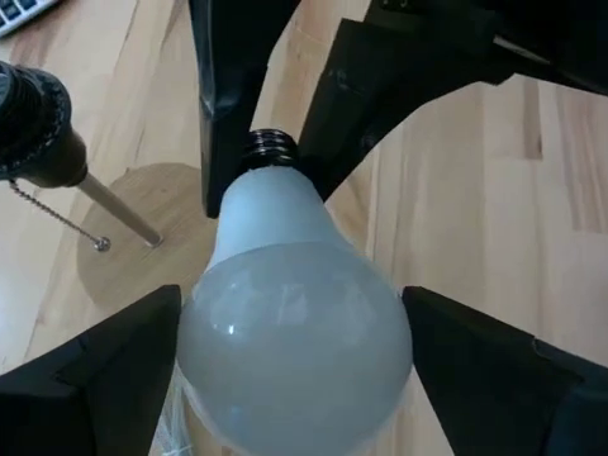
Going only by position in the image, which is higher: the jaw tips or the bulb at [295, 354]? the jaw tips
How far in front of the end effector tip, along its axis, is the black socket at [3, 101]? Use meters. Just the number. 0.066
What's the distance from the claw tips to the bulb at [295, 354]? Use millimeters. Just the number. 27
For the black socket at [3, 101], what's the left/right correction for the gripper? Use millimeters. 107 to the left
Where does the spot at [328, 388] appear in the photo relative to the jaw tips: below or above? below
